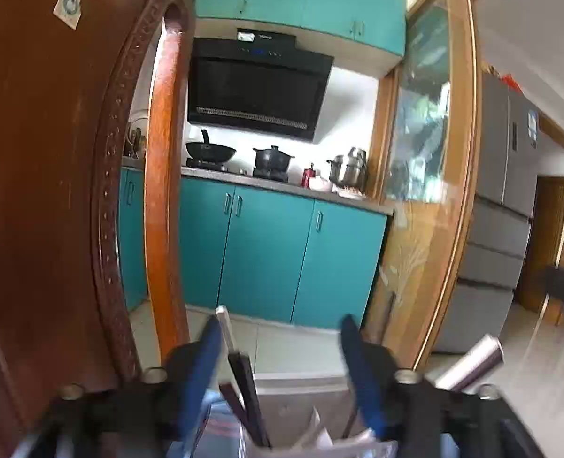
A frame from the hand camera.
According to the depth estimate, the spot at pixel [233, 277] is 1.51 meters from the camera.
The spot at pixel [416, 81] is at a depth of 1.37 meters.
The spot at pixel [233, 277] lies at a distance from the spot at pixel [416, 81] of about 1.53 meters.
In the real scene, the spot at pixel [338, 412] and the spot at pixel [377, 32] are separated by 1.92 meters, point to point.
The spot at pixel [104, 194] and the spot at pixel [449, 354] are 1.88 meters apart.
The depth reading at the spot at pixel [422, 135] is 1.28 meters.
